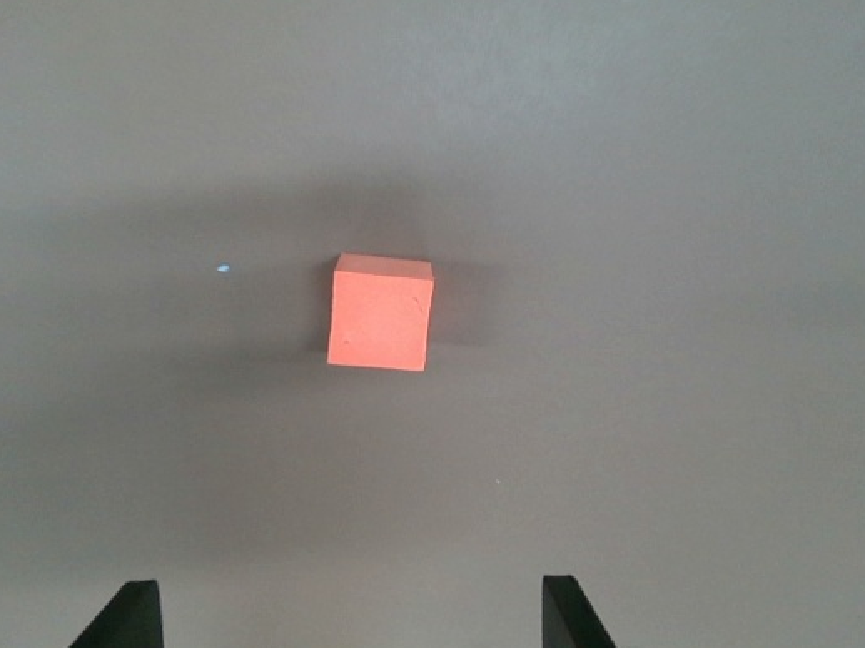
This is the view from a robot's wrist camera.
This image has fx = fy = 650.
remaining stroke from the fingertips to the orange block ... 247 mm
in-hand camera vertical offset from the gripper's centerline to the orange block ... Up: 57 mm
